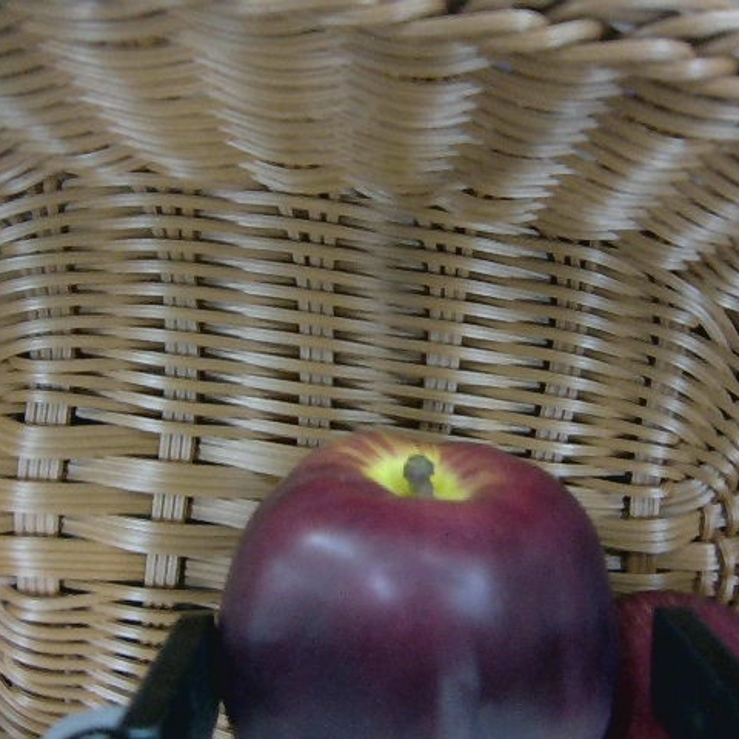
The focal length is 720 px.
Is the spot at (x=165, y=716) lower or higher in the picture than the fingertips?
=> lower
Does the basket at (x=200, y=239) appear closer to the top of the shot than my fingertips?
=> yes
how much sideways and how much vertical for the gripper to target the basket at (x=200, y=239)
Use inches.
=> left 2.2, up 3.4
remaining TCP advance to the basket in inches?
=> 1.0
